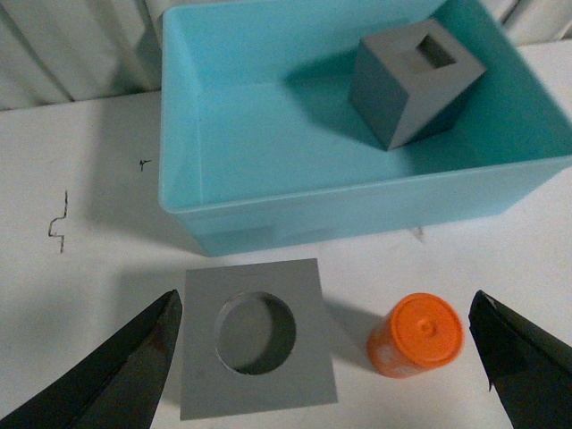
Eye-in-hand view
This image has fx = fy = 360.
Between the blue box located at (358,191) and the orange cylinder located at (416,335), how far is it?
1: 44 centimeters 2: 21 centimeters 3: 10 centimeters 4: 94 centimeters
3
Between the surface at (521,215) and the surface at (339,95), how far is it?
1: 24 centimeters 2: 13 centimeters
1
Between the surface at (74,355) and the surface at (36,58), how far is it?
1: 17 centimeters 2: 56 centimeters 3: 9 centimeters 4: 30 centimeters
4
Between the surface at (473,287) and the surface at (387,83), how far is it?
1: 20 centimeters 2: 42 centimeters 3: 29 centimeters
1
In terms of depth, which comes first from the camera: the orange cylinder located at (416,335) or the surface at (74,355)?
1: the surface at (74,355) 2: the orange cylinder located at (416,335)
2
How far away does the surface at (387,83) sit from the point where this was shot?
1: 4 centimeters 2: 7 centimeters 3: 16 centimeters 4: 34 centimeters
4
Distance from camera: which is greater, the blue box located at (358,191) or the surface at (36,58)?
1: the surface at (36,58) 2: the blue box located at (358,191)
1
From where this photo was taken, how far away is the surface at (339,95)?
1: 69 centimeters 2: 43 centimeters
2
